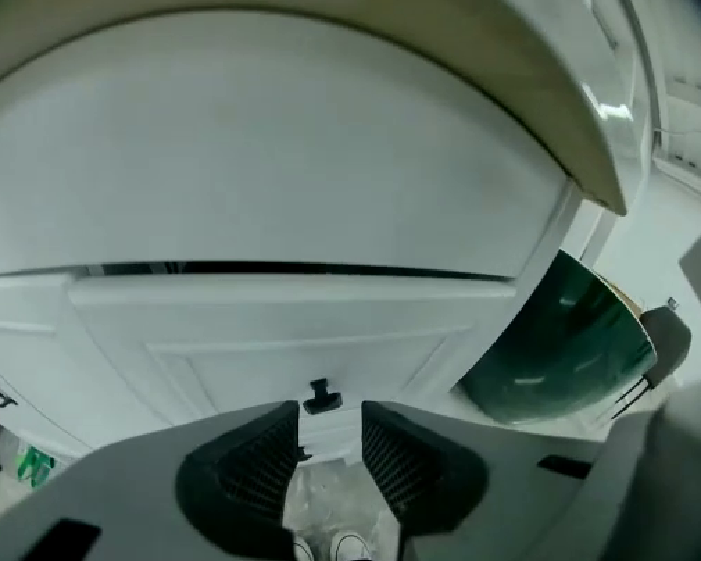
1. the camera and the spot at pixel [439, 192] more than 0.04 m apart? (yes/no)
yes
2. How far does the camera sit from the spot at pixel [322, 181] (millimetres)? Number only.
72
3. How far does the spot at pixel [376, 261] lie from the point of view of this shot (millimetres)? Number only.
100
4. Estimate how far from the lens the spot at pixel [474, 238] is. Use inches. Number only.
4.4
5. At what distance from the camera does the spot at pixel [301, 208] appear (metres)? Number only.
0.075
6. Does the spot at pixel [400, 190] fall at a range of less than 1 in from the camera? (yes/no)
no
